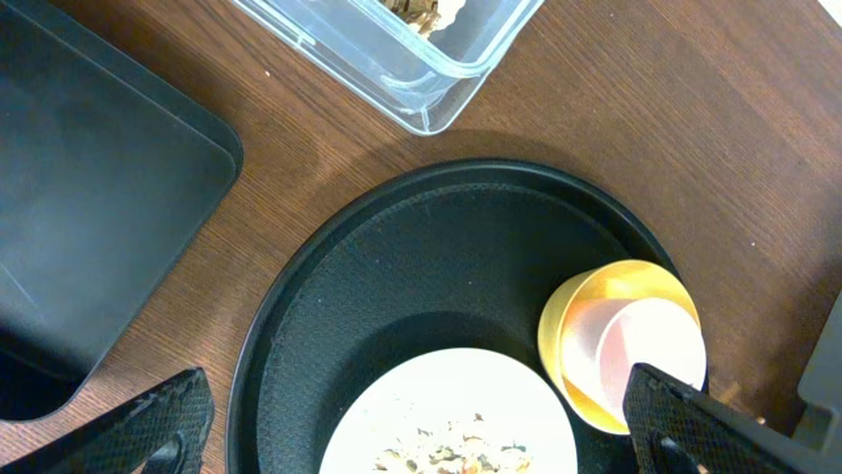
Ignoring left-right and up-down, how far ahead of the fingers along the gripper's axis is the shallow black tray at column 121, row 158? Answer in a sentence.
Measured along the approach axis, the fingertips are short of the shallow black tray at column 121, row 158 by 18.4 cm.
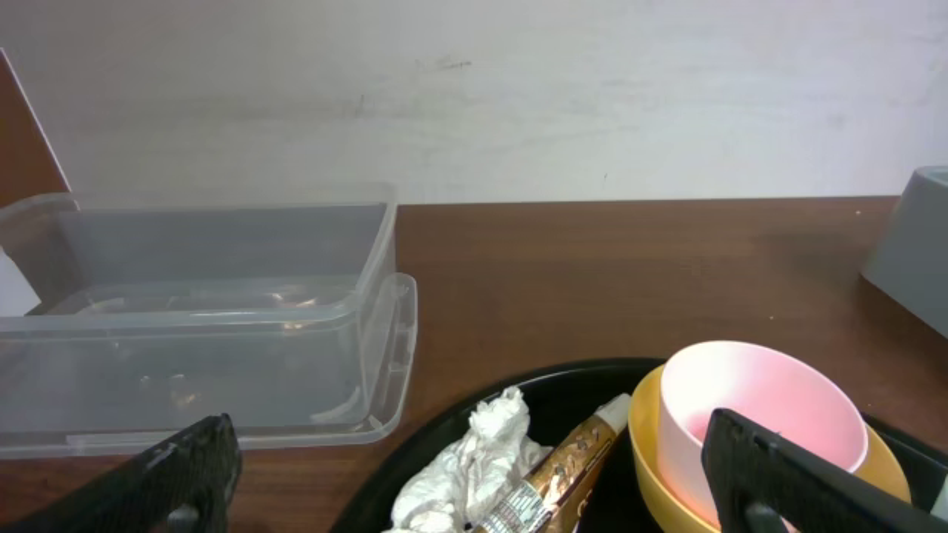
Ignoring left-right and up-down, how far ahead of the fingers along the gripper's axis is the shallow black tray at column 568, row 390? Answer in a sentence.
Measured along the approach axis, the fingertips are short of the shallow black tray at column 568, row 390 by 18.1 cm.
